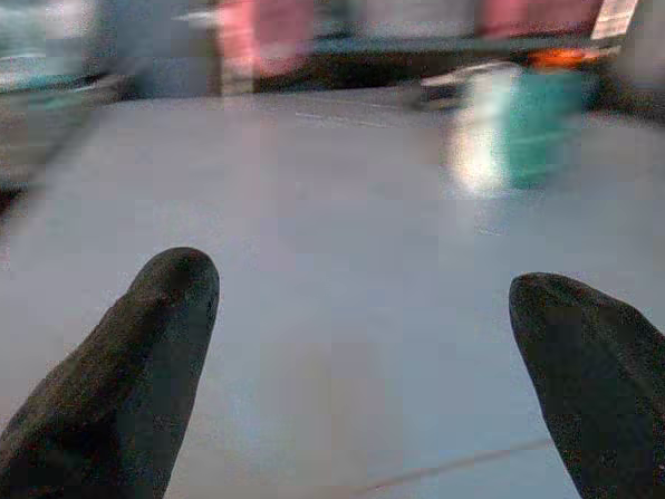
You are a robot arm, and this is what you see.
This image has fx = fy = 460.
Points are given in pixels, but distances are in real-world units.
point 483,135–point 327,286 distance: 216 mm
depth reading for point 395,491: 153 mm
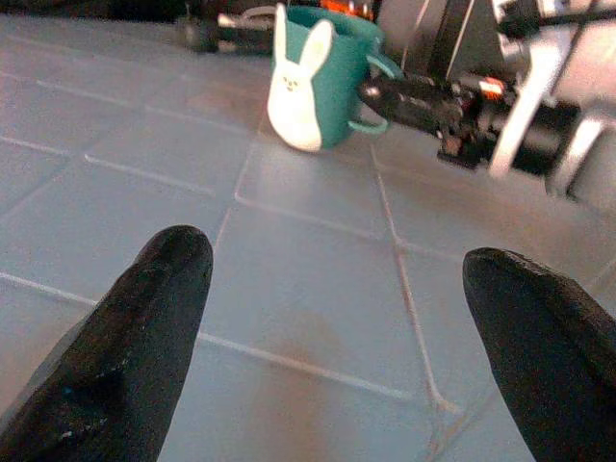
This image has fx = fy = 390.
point 466,92–point 537,368 distance: 204 mm
depth reading for point 466,92: 236 mm
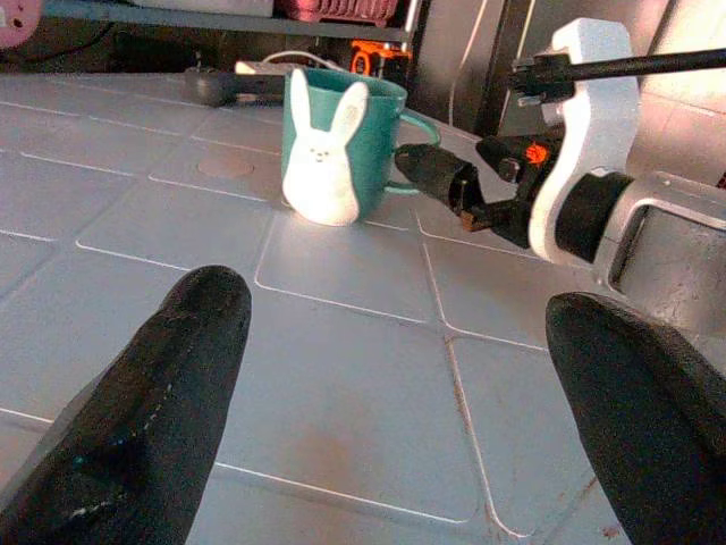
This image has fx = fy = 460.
point 647,198–point 212,243 distance: 231 mm
depth reading for point 145,432: 57 mm
